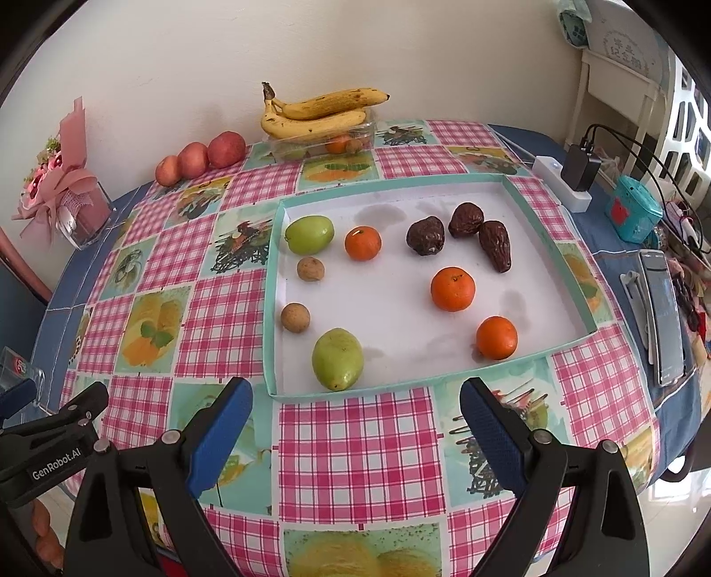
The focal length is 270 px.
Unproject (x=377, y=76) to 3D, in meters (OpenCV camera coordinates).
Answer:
(0.043, -0.441, 0.386)

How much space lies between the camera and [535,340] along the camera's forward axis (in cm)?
20.7

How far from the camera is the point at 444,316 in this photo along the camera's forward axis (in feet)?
0.76

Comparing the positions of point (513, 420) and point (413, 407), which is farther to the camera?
point (413, 407)

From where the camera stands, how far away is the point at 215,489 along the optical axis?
167 mm

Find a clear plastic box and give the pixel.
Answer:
[325,144]

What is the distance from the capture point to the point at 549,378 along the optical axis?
0.19m

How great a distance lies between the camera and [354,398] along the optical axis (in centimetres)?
20.6

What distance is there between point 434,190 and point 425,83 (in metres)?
0.31

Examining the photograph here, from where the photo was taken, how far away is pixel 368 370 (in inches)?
8.44

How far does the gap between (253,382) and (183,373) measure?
0.09 meters

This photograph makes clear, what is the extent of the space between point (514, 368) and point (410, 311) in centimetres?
10.6

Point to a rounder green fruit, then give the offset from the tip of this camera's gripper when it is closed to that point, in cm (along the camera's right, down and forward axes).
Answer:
(309, 234), offset (-4.5, -10.5, 12.9)

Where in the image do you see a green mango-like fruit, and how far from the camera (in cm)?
(338, 358), 18.2 cm

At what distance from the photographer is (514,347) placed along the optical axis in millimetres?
186

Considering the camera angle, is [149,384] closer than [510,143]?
Yes

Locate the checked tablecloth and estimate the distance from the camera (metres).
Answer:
(356,444), 0.184 metres

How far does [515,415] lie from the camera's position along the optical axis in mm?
75

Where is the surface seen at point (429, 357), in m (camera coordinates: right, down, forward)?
(0.061, 0.042, 0.214)

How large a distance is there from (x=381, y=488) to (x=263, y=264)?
9.80 inches

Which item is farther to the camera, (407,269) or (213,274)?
(213,274)

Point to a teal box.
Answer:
[633,213]
